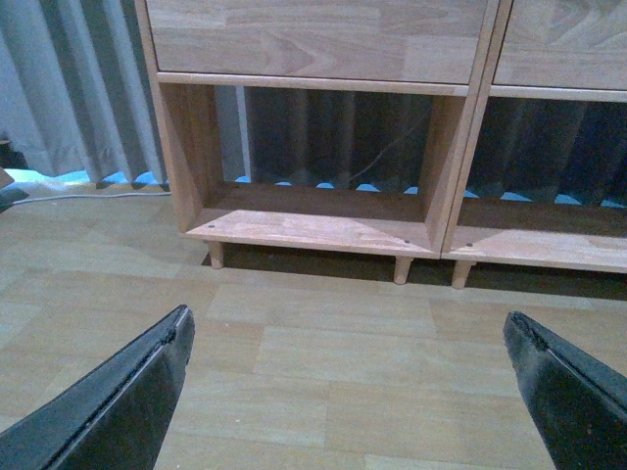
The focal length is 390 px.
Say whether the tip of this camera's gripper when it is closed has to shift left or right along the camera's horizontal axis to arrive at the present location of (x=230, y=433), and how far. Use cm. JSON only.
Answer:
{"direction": "left", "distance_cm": 14.1}

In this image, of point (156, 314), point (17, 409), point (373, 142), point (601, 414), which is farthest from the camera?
point (373, 142)

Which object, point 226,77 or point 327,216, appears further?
point 327,216

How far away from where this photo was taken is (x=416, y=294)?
908 millimetres

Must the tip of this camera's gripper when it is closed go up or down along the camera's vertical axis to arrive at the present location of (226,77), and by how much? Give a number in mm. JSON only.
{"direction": "up", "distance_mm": 316}

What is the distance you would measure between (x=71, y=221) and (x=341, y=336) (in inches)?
34.31

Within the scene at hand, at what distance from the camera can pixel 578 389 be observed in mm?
77

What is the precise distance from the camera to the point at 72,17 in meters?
1.038

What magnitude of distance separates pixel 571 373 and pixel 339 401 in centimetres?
65.3

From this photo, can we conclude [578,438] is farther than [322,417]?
No

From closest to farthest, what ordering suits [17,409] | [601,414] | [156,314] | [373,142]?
1. [601,414]
2. [17,409]
3. [156,314]
4. [373,142]

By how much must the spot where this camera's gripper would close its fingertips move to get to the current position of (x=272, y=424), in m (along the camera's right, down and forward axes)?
(-0.075, 0.282, 0.540)

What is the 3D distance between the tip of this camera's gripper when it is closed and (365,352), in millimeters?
706

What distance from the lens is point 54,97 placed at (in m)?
1.205

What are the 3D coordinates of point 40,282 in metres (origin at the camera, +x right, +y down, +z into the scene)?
(-0.652, 0.100, 0.927)

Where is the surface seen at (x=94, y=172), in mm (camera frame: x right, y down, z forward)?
(-720, -223, 1280)

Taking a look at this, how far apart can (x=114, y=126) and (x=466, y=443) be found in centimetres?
122.4

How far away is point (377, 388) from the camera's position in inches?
27.72

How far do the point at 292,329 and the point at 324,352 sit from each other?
0.088 m

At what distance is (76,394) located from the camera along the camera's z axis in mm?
69

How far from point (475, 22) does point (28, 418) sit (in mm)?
740

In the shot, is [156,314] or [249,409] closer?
[249,409]

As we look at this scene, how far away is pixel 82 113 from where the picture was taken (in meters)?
1.191

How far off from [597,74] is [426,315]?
535 millimetres

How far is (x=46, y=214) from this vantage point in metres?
1.164

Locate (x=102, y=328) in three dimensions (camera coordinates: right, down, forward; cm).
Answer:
(-43.8, 18.3, 80.8)

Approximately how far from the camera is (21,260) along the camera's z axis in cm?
99.3
